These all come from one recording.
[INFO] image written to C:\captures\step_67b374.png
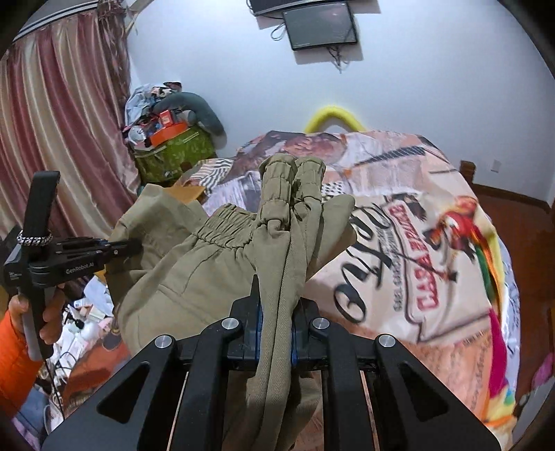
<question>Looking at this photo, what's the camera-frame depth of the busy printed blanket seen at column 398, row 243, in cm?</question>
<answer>30.9 cm.</answer>
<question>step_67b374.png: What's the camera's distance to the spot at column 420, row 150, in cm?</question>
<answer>42.2 cm.</answer>
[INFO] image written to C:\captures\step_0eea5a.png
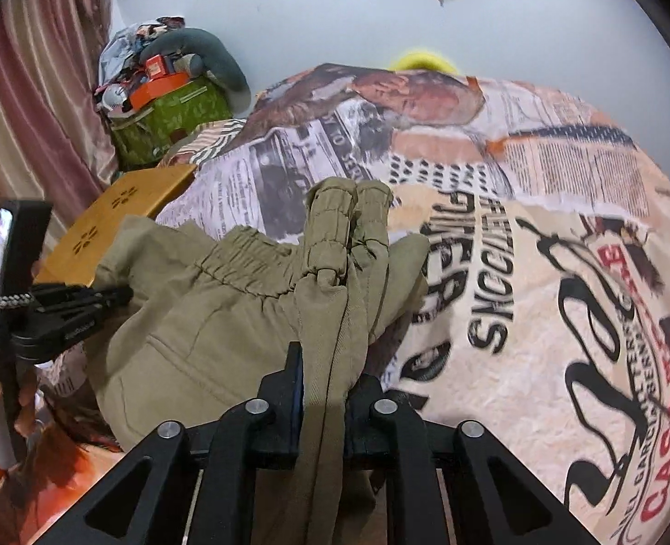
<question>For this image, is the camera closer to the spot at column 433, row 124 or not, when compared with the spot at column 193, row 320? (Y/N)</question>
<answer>N.</answer>
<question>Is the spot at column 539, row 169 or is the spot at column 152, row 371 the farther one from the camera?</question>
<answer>The spot at column 539, row 169.</answer>
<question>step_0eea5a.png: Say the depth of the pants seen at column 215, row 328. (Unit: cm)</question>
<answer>14.7 cm.</answer>
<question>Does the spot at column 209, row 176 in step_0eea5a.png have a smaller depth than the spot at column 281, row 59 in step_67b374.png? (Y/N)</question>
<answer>Y.</answer>
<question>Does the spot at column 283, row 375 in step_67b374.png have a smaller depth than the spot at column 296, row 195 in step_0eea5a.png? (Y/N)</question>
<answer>Y.</answer>
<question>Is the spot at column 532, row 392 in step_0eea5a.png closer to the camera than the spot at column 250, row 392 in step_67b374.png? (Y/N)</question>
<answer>N.</answer>
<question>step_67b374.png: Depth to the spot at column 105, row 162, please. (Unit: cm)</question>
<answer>127.5 cm.</answer>
